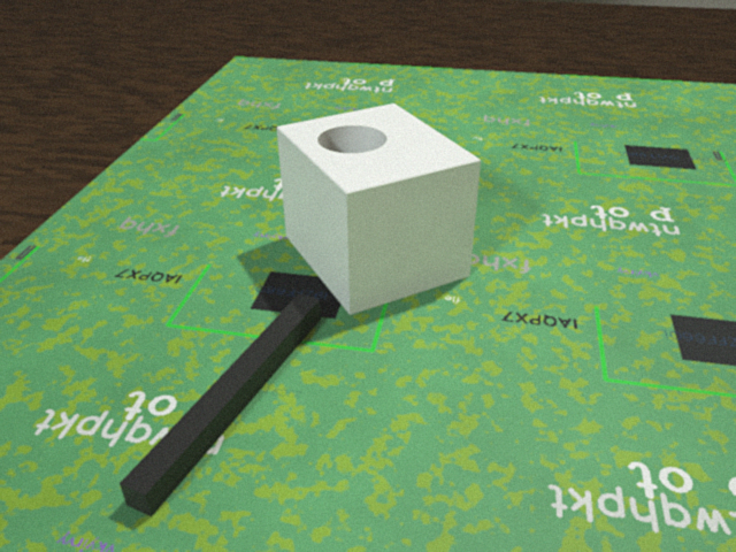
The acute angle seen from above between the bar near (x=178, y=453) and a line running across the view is 64 degrees.
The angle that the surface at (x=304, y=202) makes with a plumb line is 0 degrees.
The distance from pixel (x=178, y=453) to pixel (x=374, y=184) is 11.9 cm.
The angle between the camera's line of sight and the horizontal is 35 degrees.
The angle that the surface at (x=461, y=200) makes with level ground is 90 degrees.
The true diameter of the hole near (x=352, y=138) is 3.0 cm.
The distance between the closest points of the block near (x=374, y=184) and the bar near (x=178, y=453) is 1.2 cm.
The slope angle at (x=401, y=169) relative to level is 0 degrees.
